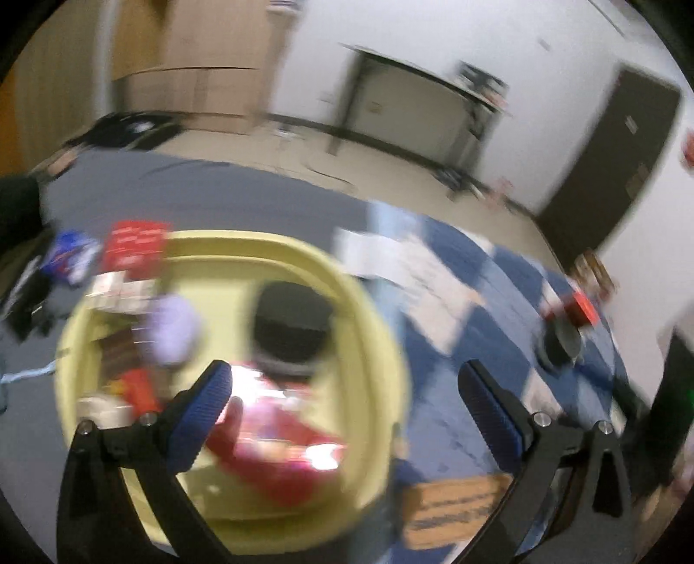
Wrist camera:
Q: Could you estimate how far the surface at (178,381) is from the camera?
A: Around 17.0 cm.
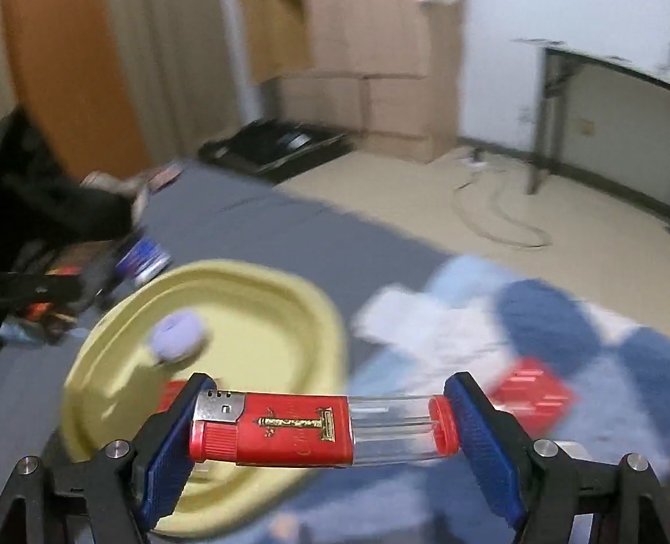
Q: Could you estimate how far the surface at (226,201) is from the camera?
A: Around 58.2 cm.
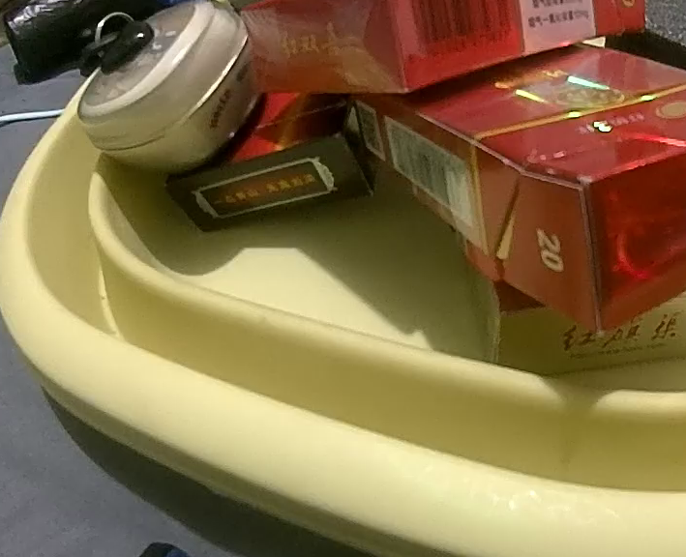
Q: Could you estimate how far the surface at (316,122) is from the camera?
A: Around 14.9 cm.
